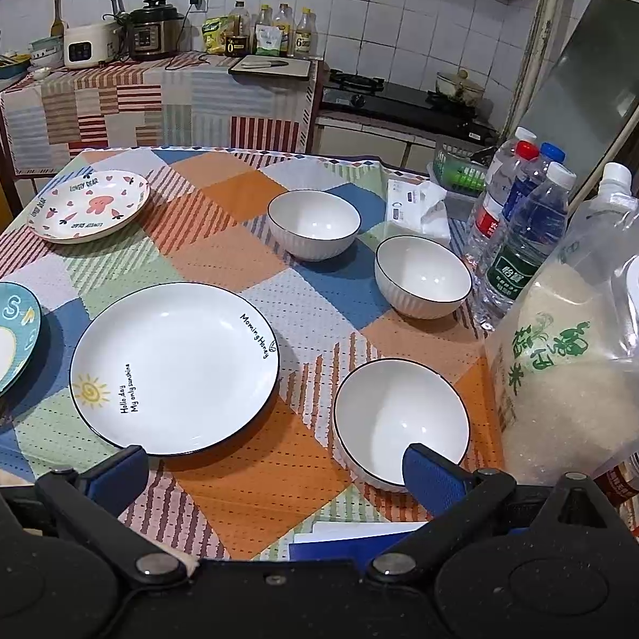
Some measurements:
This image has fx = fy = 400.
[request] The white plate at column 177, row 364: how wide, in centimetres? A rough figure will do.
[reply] Approx. 20 centimetres.
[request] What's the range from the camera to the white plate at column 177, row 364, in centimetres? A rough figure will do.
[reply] Approx. 40 centimetres.
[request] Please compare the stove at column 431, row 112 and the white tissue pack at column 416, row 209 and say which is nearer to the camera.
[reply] The white tissue pack.
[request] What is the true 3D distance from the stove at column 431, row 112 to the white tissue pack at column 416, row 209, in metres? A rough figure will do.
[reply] Approx. 1.10 metres.
